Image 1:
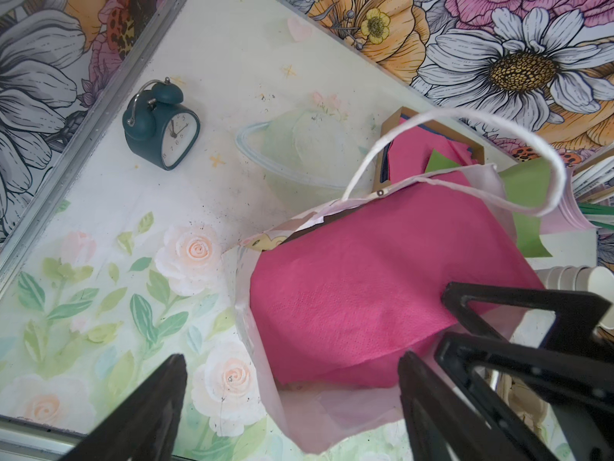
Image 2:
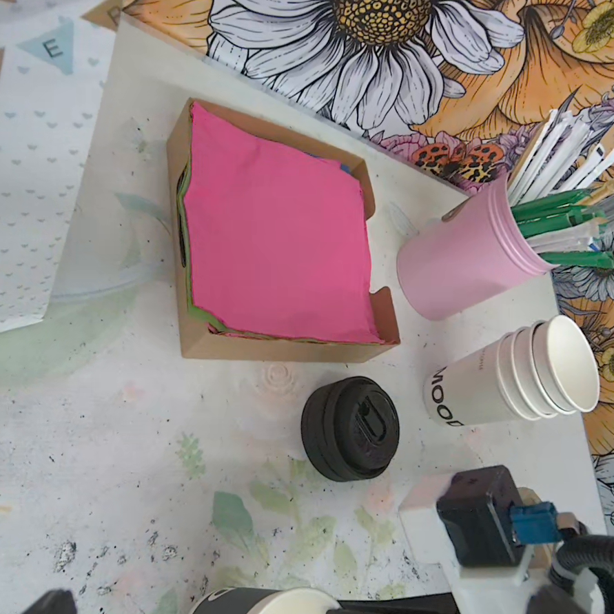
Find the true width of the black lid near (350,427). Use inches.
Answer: 3.8
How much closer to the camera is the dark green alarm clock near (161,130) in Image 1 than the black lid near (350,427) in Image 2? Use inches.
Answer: 4.1
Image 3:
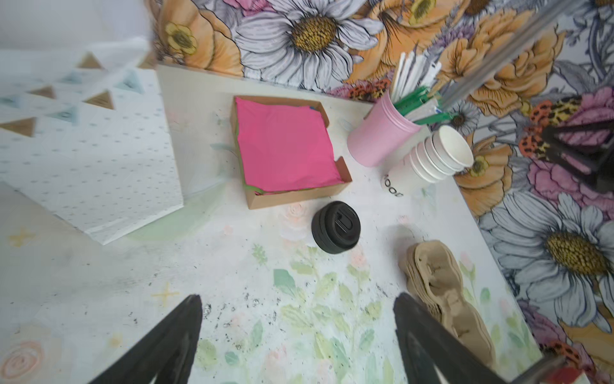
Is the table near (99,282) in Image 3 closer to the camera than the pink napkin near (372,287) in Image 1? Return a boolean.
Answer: false
